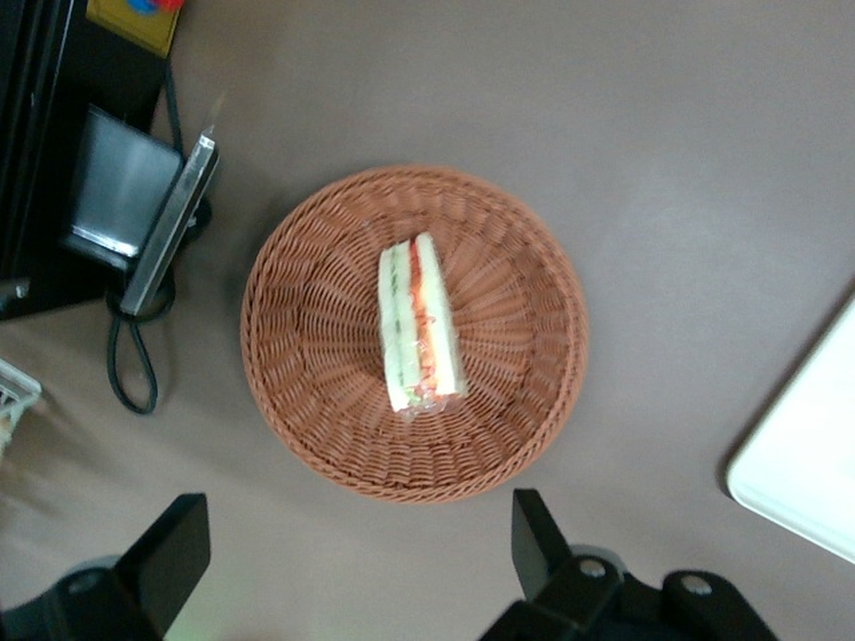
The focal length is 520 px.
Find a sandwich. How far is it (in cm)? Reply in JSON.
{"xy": [421, 339], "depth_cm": 38.5}
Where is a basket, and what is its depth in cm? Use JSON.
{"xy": [302, 399], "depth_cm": 48.7}
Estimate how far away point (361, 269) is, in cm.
46.6
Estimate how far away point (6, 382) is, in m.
0.52
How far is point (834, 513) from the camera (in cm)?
50.0
